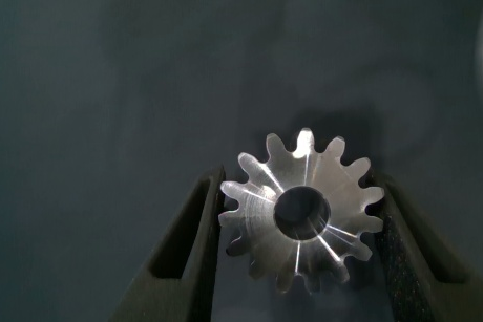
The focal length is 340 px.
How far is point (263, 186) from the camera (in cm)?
9.9
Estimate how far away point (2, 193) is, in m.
0.185
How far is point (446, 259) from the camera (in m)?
0.084
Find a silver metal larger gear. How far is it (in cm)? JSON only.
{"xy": [300, 219], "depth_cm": 10.7}
